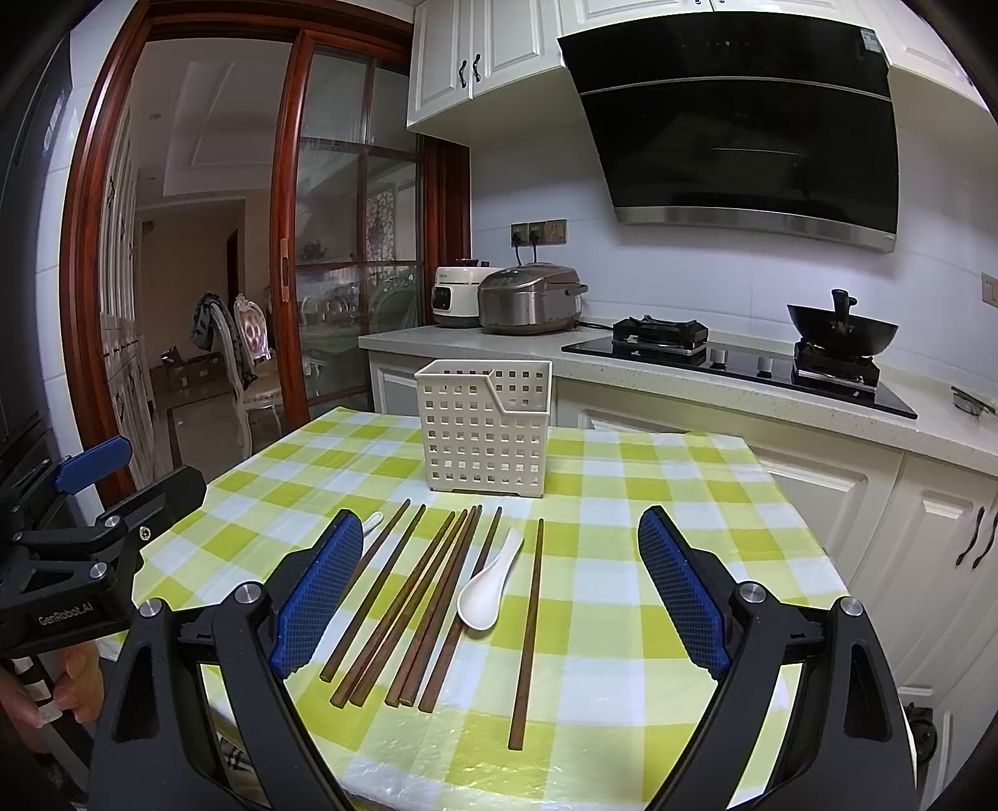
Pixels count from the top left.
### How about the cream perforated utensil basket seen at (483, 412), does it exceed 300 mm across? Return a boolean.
false

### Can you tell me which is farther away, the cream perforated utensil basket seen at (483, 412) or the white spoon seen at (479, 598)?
the cream perforated utensil basket

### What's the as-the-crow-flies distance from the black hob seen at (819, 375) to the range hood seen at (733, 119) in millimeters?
about 671 mm

